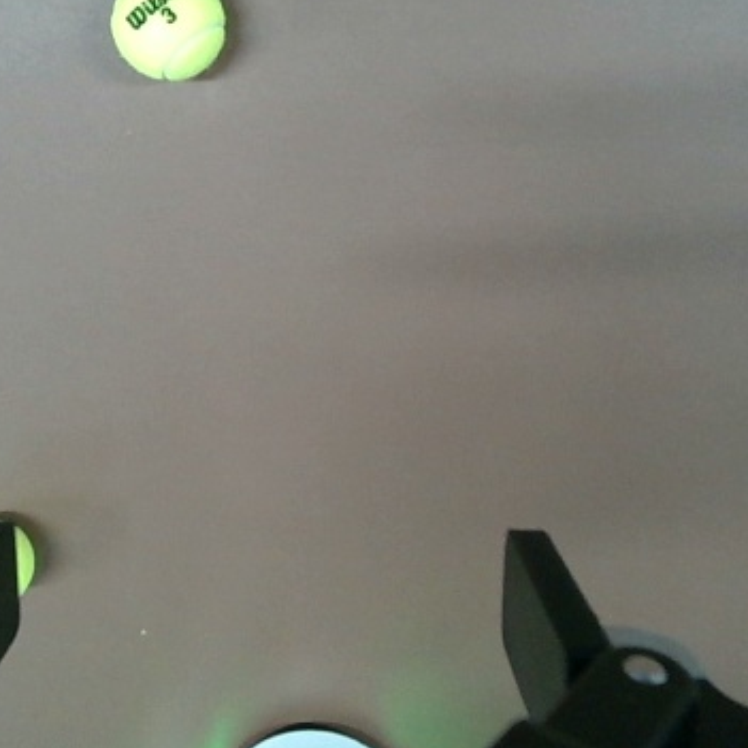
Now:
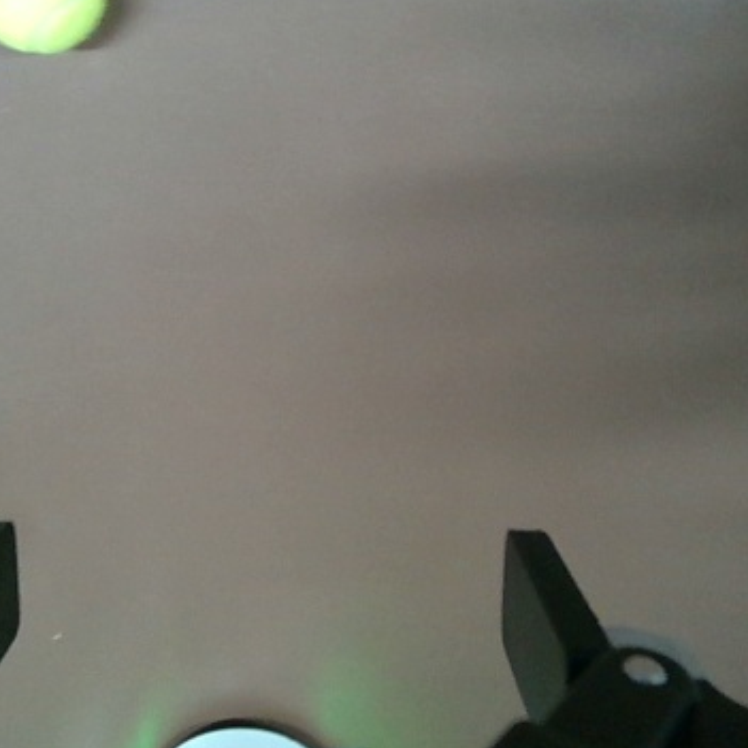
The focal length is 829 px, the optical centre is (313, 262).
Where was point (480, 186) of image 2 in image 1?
[549, 204]
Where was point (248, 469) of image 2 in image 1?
[330, 469]
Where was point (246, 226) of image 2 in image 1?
[337, 239]
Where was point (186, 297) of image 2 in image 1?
[281, 303]
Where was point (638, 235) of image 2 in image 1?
[694, 251]
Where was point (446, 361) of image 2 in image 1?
[517, 367]
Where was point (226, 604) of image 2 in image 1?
[305, 603]
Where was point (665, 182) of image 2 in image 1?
[719, 202]
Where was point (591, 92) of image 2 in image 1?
[650, 120]
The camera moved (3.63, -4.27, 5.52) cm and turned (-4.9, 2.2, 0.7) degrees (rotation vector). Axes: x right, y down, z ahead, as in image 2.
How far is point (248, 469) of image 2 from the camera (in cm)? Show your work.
Match in image 1: (330, 469)
Lens distortion: small
Corrected for the turn = (330, 469) rotated by (4.9, -2.2, -0.7) degrees = (300, 395)
Disparity in y = 395 - 469 = -74 px
Pixels from centre = 395 - 262 = 133 px
Depth = (focal length × move down - pixels from centre × move ahead) / disparity = (829 × (-4.27) - 133 × 5.52) / (-74) = (-3539.83 - 734.16) / (-74) = -4273.99 / (-74) = 57.8 cm
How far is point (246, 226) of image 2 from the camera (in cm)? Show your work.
Match in image 1: (337, 239)
Lens distortion: small
Corrected for the turn = (337, 239) rotated by (4.9, -2.2, -0.7) degrees = (304, 168)
Disparity in x = 304 - 246 = 58 px
Pixels from centre = 304 - 313 = -9 px
Depth = (focal length × move right - pixels from centre × move ahead) / disparity = (829 × 3.63 - (-9) × 5.52) / 58 = (3009.27 - (-49.68)) / 58 = 3058.95 / 58 = 52.7 cm
